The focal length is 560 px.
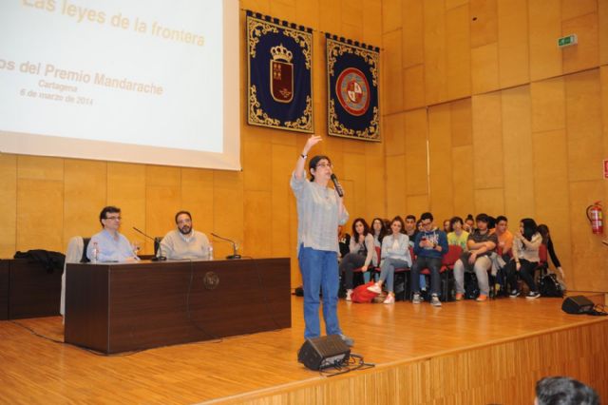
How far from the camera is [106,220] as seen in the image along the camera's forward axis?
16.4 feet

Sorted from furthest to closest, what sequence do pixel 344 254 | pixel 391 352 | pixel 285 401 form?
pixel 344 254 → pixel 391 352 → pixel 285 401

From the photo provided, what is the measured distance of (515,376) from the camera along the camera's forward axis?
13.3 ft

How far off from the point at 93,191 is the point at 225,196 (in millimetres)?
1898

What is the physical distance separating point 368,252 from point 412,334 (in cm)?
272

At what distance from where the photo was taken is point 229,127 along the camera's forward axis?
804cm

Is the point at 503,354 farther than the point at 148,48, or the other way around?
the point at 148,48

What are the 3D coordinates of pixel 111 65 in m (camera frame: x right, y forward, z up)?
(-2.31, 6.79, 1.65)

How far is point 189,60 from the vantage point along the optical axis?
7.54 metres

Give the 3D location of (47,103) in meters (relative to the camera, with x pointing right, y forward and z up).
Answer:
(-2.86, 6.28, 1.11)

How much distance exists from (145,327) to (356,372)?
1.73 metres

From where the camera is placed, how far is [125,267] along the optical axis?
4062mm

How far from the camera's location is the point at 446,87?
30.3 ft

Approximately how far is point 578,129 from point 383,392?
5.84m

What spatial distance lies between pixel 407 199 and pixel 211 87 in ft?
12.9

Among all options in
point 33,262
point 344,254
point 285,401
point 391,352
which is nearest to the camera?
point 285,401

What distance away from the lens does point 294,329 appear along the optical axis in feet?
16.2

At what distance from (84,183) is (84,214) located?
377mm

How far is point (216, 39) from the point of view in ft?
25.9

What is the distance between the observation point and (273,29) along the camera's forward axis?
8711 millimetres

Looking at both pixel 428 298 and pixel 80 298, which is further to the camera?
pixel 428 298

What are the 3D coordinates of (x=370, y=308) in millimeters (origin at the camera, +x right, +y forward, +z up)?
(743, 6258, -1175)
